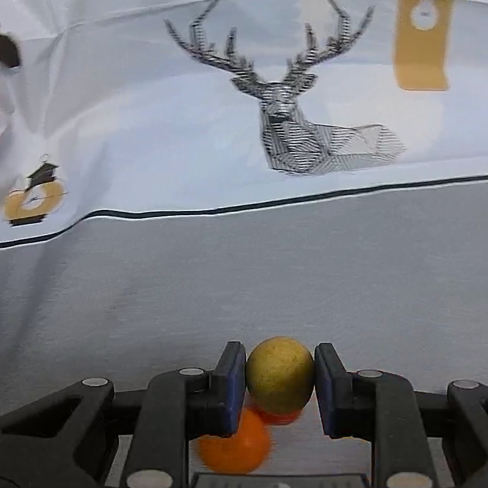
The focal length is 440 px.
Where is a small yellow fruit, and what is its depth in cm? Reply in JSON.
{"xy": [279, 370], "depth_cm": 13.7}
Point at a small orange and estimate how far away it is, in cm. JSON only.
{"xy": [239, 453], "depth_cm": 20.7}
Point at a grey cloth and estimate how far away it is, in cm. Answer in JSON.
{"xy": [471, 279], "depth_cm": 30.6}
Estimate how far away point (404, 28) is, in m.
0.391
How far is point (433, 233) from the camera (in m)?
0.327
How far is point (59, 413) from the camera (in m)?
0.081
